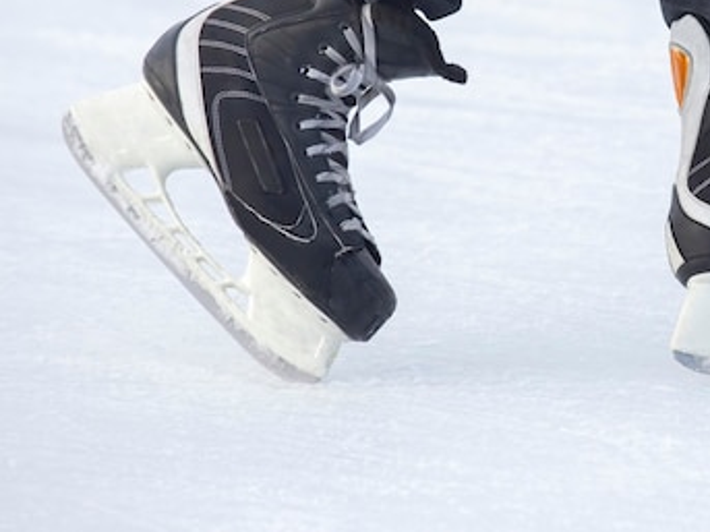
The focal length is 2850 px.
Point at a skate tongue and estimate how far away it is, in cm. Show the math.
Location: (410, 44)
Endpoints: (373, 7), (460, 83)
Size in the image = √((460 − 373)² + (83 − 7)²) = 116 px
Actual size ≈ 9.6 cm
Distance from the camera = focal length × actual size / size in the image = 2850 × 9.6 / 116 = 235.9 cm
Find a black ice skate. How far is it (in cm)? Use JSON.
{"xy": [263, 156], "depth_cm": 231.0}
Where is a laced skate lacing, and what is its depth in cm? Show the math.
Location: (346, 114)
Endpoints: (344, 249), (365, 5)
Size in the image = √((365 − 344)² + (249 − 5)²) = 245 px
Actual size ≈ 20.1 cm
Distance from the camera = focal length × actual size / size in the image = 2850 × 20.1 / 245 = 233.8 cm
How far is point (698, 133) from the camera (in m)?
2.44
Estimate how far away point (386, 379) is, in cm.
229.8
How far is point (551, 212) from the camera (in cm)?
287.2
